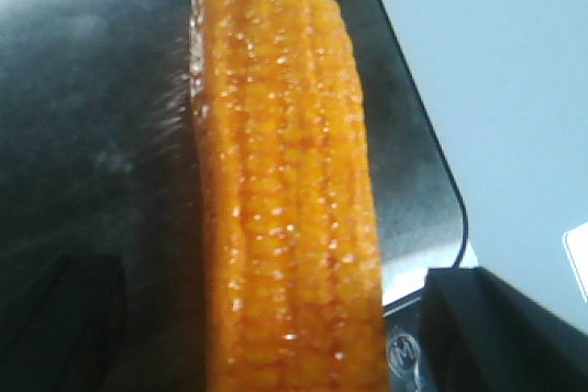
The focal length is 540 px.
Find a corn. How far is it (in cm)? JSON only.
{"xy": [297, 389], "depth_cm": 10.5}
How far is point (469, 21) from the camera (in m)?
0.23
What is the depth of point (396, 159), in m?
0.17
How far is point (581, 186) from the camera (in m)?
0.24
